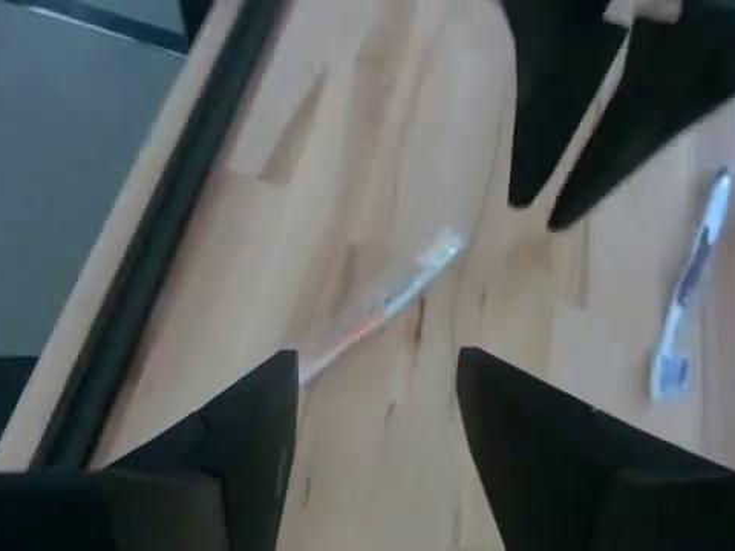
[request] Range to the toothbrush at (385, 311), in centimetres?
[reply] 29.2 cm
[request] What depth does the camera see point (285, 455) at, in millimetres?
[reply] 88 mm
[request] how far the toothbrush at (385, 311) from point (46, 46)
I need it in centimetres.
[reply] 145.4 cm
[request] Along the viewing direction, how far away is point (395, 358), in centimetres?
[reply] 28.3 cm
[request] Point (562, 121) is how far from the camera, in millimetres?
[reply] 185 mm
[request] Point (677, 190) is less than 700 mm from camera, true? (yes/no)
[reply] yes
